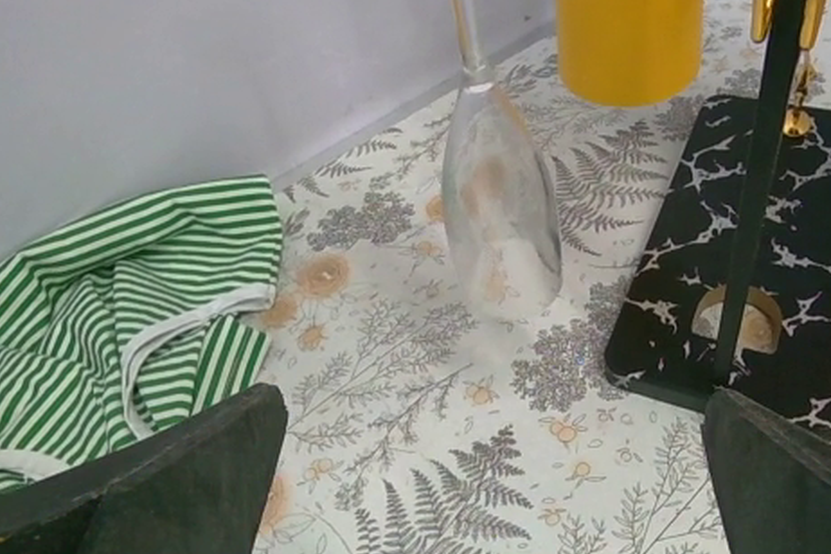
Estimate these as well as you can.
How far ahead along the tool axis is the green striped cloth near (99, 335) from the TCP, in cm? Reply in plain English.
The gripper's remaining advance to be level with the green striped cloth near (99, 335) is 21.5 cm.
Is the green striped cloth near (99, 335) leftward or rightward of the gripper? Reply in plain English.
In this image, the green striped cloth near (99, 335) sits on the gripper's left.
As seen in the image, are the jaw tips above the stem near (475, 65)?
No.
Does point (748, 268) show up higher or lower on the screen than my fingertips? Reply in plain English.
Point (748, 268) is higher in the picture.
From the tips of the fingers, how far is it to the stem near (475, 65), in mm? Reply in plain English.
The separation between the fingertips and the stem near (475, 65) measures 156 mm.
